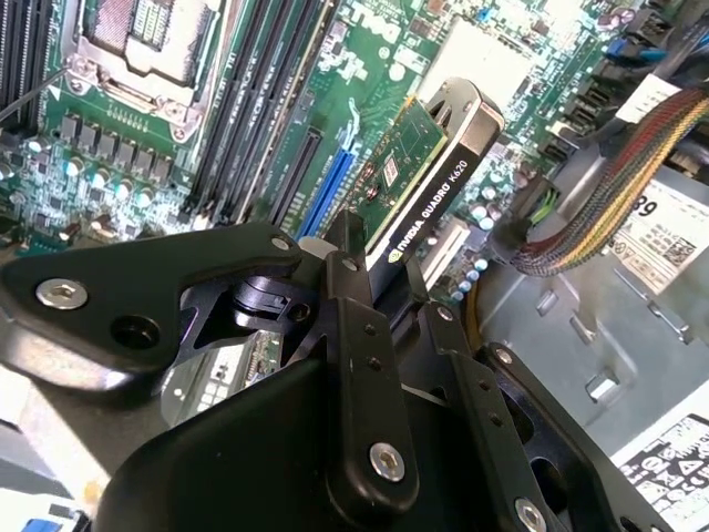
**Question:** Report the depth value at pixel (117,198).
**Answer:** Its depth is about 26.1 centimeters.

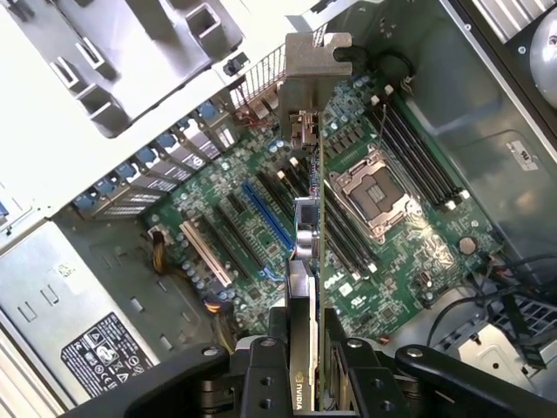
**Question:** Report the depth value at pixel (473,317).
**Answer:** Its depth is about 41.2 centimeters.

